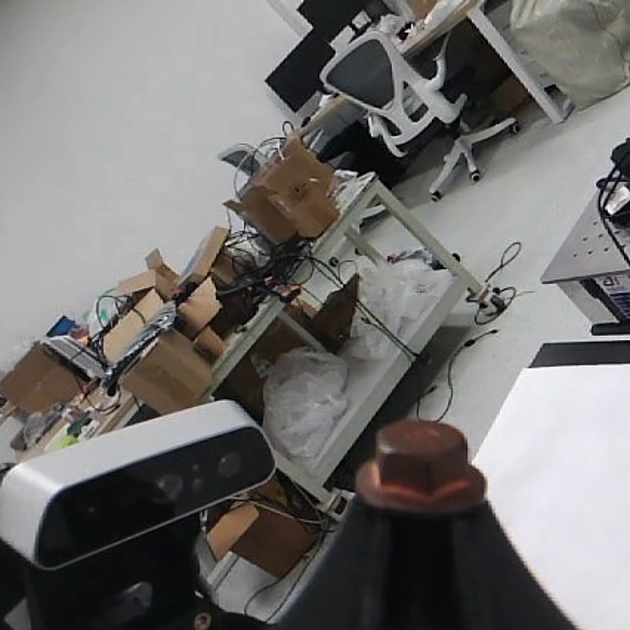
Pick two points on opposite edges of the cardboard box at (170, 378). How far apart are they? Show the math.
Actual size ≈ 18.5 cm
Edge pixels: (147, 404), (195, 351)
Size in the image = √((195 − 147)² + (404 − 351)²) = 72 px
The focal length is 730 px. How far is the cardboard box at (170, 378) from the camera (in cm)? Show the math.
Distance = focal length × actual size / size in the image = 730 × 18.5 / 72 = 187.6 cm
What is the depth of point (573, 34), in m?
2.773
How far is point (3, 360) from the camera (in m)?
3.289
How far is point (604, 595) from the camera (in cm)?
53.2
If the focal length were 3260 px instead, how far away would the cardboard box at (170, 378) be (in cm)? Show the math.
Distance = focal length × actual size / size in the image = 3260 × 18.5 / 72 = 837.6 cm
